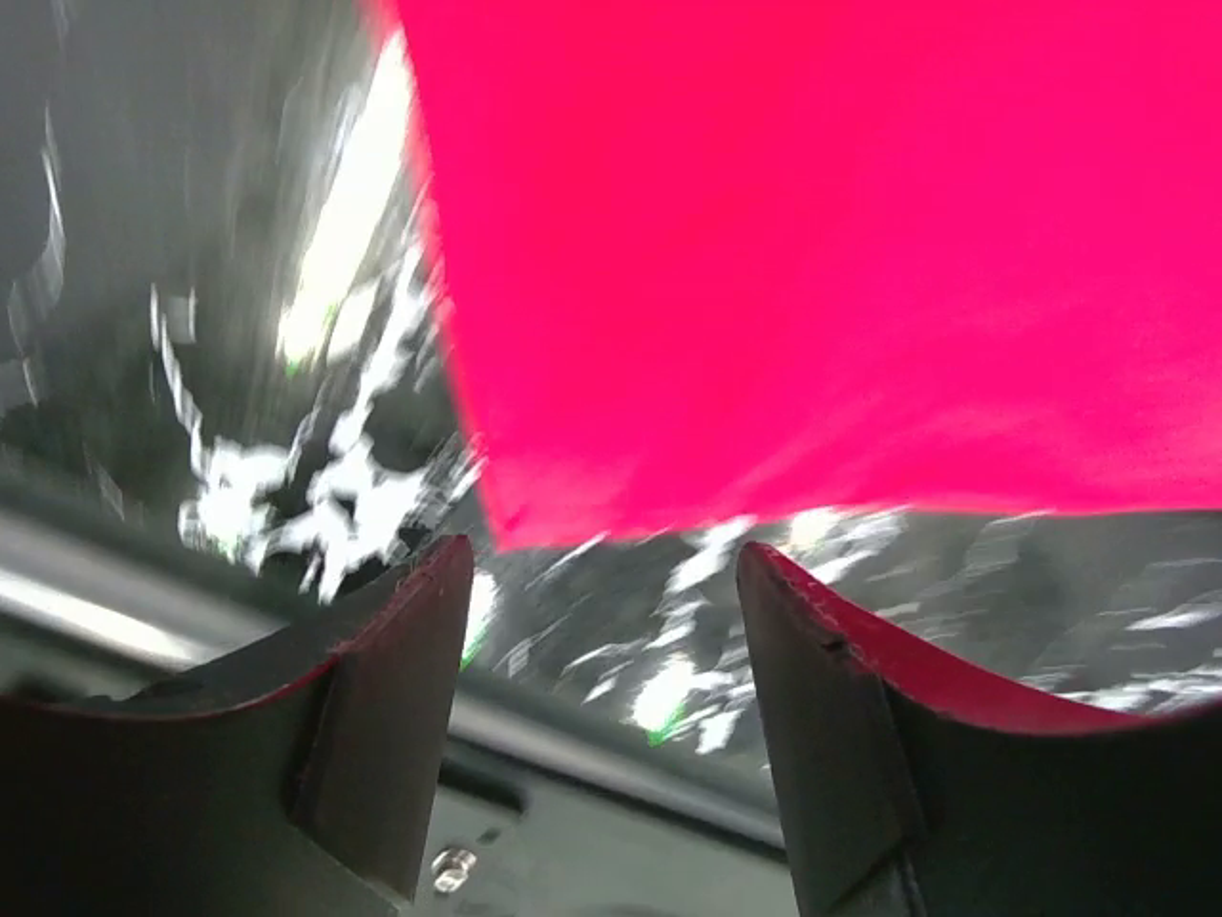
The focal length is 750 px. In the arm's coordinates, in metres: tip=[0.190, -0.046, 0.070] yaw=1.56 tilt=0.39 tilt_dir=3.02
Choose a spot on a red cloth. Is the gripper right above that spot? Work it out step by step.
Red cloth: at (787, 256)
Where the gripper would land: (597, 440)
Offset right in the picture ≈ 0.044 m
Offset up in the picture ≈ 0.049 m
Picture right, in the arm's axes = (cos(yaw), sin(yaw)) = (cos(1.56), sin(1.56)) = (0.011, 1.000)
Picture up, in the arm's axes = (-sin(yaw), cos(yaw)) = (-1.000, 0.011)
Move = offset right × picture right + offset up × picture up = 0.044 × (0.011, 1.000) + 0.049 × (-1.000, 0.011) = (-0.049, 0.045) m
Target = tip + move = (0.190, -0.046) + (-0.049, 0.045) = (0.141, -0.001) m
Distance to move = √((-0.049)² + 0.045²) = 0.067 m
Lined up (within 0.02 m)? 0.067 ≥ 0.02, so no
